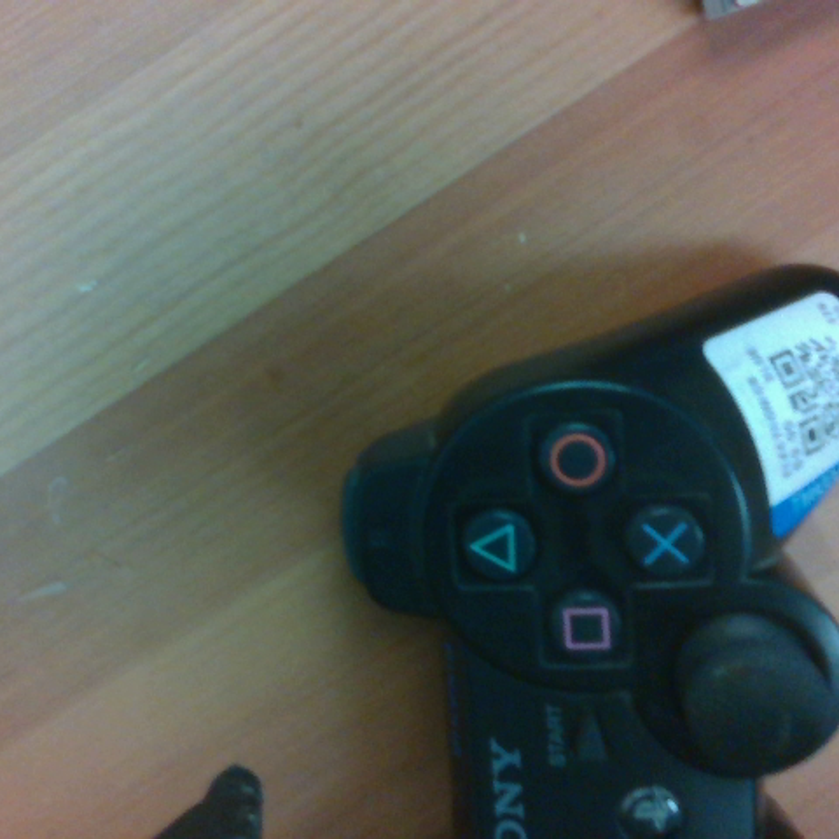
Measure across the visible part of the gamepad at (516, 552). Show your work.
Physical size ≈ 5.7 cm
Endpoints: (346, 552), (776, 552)
Apparent size = 776 - 346 = 430 px
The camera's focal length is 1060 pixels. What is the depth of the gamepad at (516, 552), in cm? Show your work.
Depth = focal length × physical size / apparent size = 1060 × 5.7 / 430 = 14.1 cm
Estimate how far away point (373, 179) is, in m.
0.166
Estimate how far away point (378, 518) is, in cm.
15.1
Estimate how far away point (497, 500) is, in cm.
13.7
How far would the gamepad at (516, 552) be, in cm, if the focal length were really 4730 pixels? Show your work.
Depth = focal length × physical size / apparent size = 4730 × 5.7 / 430 = 62.7 cm
